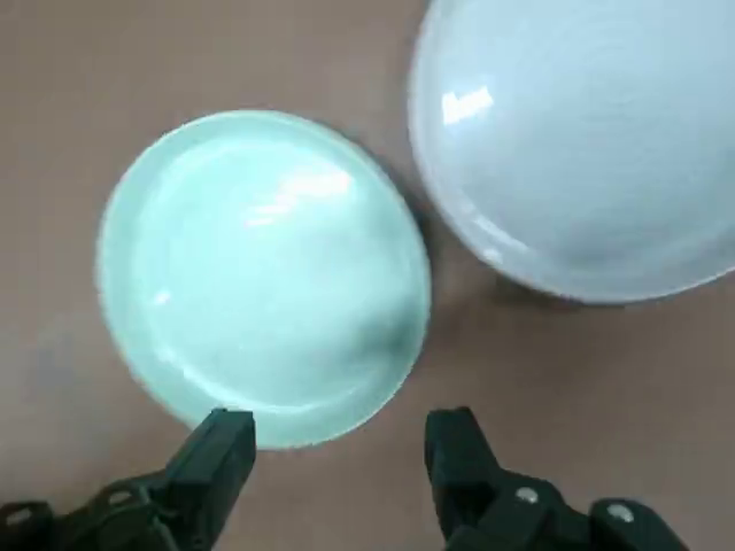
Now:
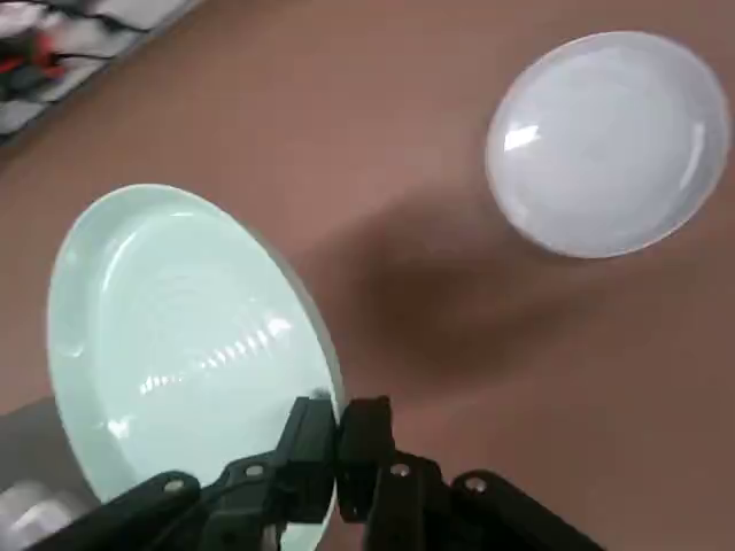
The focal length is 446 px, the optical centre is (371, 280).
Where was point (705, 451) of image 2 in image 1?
out of view
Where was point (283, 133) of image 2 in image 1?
[52, 86]
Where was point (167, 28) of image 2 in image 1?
out of view
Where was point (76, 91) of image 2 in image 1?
out of view
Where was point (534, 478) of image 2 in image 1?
out of view
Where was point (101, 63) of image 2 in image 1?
out of view
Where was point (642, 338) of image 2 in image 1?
[693, 421]
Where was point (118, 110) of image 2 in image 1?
out of view
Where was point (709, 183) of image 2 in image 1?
out of view
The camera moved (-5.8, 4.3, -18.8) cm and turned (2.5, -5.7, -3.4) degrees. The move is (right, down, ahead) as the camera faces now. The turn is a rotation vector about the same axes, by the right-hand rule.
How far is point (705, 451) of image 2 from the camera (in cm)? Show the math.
In image 1: out of view, so can't triangulate
Depth by eye ≈ 40.3 cm
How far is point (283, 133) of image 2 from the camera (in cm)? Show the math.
In image 1: (52, 86)
Lens distortion: small
With the camera's turn undone = (52, 86) rotated by (-2.5, 5.7, 3.4) degrees = (130, 104)
Parallax in x = 130 - 283 = -153 px
Pixels from centre = 130 - 371 = -241 px
Depth = (focal length * move right - pixels from centre * move ahead) / parallax = (446 * (-5.8) - (-241) * (-18.8)) / (-153) = (-2586.8 - 4530.8) / (-153) = -7117.6 / (-153) = 46.5 cm
